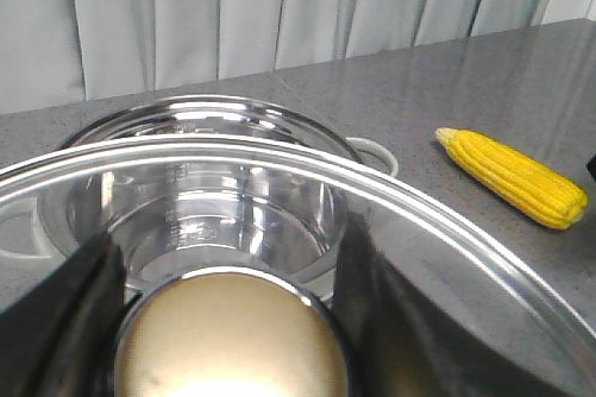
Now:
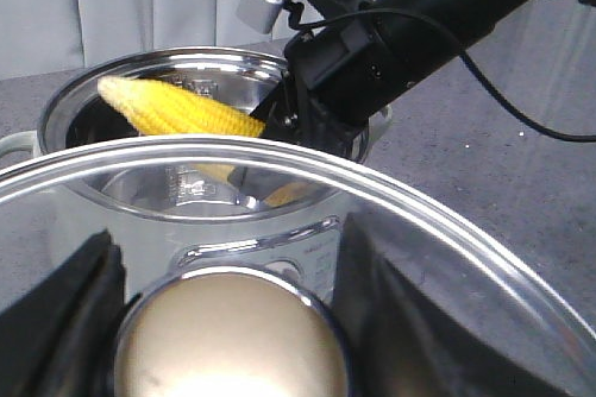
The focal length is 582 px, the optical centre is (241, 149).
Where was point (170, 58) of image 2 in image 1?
[170, 108]
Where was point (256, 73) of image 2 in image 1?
[260, 122]
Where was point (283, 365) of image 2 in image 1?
moved
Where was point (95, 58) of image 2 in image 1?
[96, 93]
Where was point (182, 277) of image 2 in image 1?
moved
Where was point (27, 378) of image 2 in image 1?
on the gripper
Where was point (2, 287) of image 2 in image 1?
hidden
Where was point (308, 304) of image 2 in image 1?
moved
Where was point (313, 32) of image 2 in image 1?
moved
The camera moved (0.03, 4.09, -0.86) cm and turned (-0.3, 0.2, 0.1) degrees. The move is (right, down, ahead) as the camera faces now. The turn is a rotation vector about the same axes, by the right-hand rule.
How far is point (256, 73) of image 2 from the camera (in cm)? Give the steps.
In image 1: (260, 122)
Lens distortion: small
Corrected for the turn = (260, 122) rotated by (0.3, -0.2, -0.1) degrees = (258, 119)
Disparity in y = 119 - 73 = 46 px
Pixels from centre = 119 - 149 = -30 px
Depth = (focal length · move down - pixels from centre · move ahead) / disparity = (582 · 4.09 - (-30) · (-0.86)) / 46 = (2380.38 - 25.8) / 46 = 2354.58 / 46 = 51.2 cm
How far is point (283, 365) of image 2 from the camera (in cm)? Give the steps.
In image 1: it moved, so can't triangulate
Estimated depth ≈ 8.8 cm
